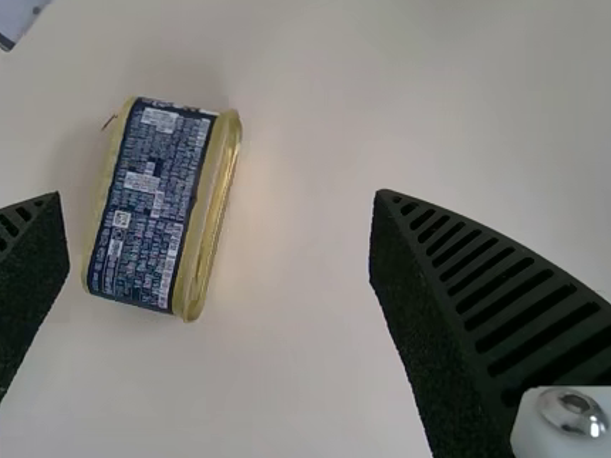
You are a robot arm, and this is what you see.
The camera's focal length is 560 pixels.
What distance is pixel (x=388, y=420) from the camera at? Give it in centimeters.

29.0 cm.

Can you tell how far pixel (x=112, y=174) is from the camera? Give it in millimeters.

242 mm.

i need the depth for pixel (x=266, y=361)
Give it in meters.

0.286 m.

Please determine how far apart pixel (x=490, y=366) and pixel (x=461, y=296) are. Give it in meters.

0.016 m.

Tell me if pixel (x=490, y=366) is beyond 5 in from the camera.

No.

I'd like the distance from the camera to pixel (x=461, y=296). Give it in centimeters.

9.8 cm.

